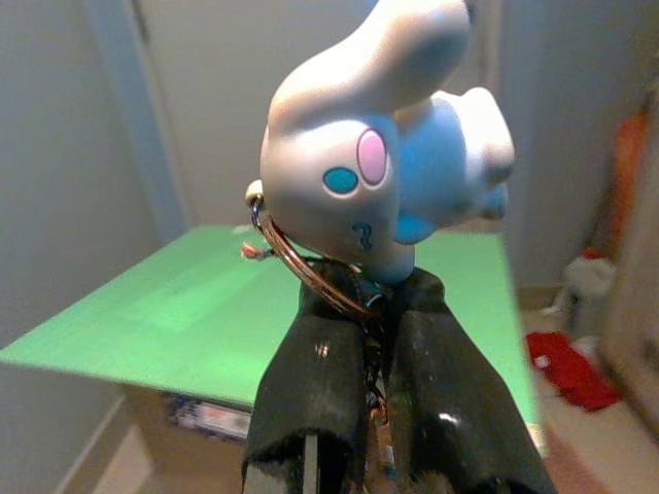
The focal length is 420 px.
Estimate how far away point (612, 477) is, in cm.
83.5
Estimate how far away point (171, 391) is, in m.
0.437
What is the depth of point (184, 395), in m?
0.431
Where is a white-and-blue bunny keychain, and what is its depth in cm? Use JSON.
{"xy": [381, 154], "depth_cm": 7.3}
